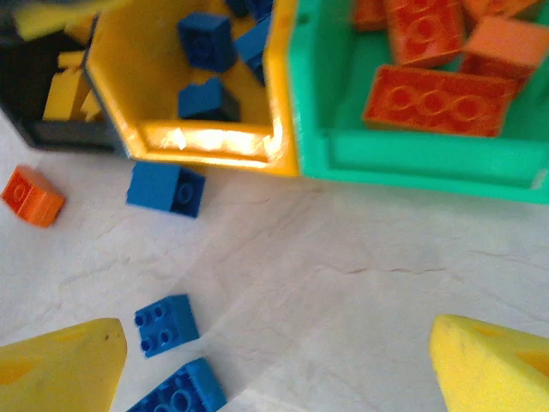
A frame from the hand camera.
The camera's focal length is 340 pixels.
left or right of the gripper, the orange brick at [503, 47]?
Right
Sideways move to line up with the orange lego at [29, 195], please. Report lengths in centimeters.
20.5cm to the left
The distance from the gripper fingertips to the blue brick at [204, 32] is what? Report lengths in centimeters.
20.2cm
How far ahead of the fingertips is the orange lego at [29, 195], measured along the gripper's pointing direction? Report lengths in centimeters.
18.7cm
What's the hand-relative offset to the yellow bin at [138, 68]? Report lengths in centimeters.
8.4cm to the left, 5.8cm up and 15.6cm forward
Give the along-axis distance from the fingertip plane to the orange brick at [503, 47]. Report lengths in centimeters.
10.3cm
